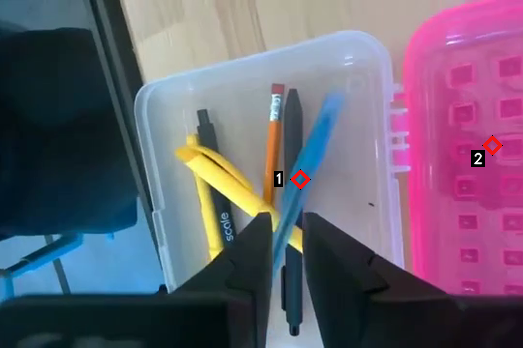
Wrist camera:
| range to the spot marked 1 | 158 millimeters |
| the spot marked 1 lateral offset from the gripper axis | right: 11 millimeters |
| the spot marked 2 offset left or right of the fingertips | right: 91 millimeters |
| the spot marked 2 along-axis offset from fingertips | 36 millimeters |
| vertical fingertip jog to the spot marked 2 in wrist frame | up: 20 millimeters |
